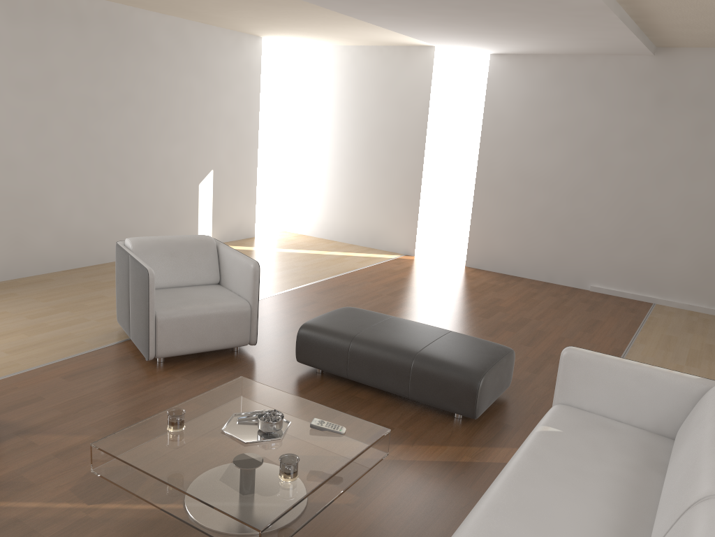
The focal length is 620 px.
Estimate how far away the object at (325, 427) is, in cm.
276.7
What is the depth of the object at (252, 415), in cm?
279.6
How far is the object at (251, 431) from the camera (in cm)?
273.8
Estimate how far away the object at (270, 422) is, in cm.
272.1
